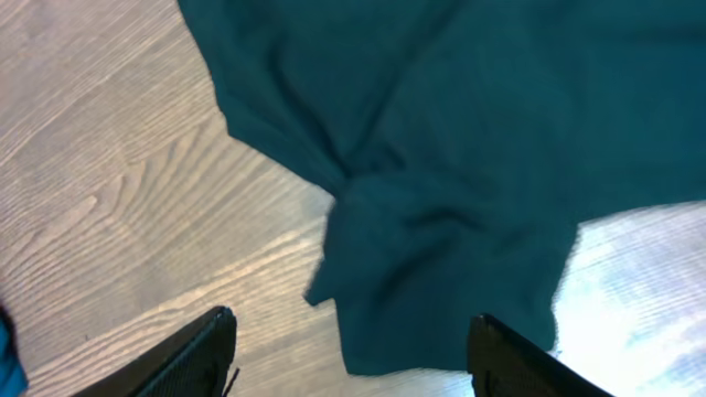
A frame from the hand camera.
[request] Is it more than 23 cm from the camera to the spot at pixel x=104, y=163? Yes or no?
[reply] Yes
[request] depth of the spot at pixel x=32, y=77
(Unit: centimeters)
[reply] 35.5
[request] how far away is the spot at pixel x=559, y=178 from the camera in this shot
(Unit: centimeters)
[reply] 23.8
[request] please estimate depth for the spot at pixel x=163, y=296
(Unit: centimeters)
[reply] 31.8
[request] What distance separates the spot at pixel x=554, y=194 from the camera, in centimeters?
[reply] 23.9
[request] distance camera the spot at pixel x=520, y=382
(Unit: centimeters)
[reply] 6.7
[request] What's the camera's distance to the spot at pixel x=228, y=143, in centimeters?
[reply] 30.2
